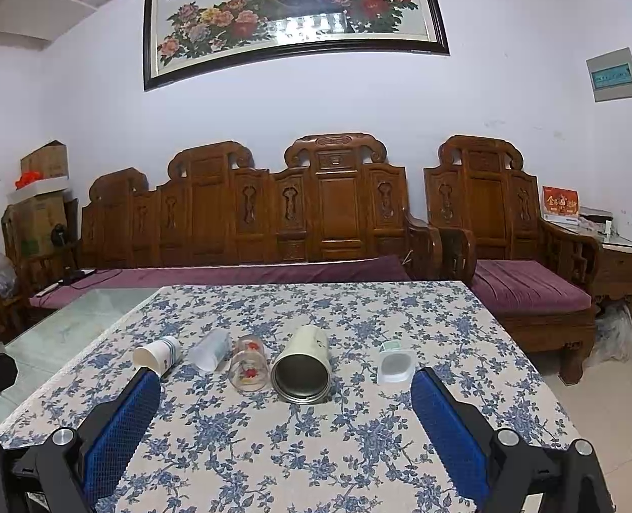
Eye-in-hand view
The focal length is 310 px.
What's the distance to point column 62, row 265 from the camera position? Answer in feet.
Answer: 5.1 feet
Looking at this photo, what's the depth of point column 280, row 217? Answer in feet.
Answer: 5.3 feet
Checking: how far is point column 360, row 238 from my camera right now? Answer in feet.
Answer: 5.1 feet
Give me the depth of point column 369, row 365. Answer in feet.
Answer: 1.7 feet
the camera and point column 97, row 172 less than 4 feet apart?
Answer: no
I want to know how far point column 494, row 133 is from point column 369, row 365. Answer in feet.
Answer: 5.1 feet
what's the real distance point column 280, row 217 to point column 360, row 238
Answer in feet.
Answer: 1.4 feet
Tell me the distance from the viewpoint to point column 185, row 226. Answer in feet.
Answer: 5.5 feet
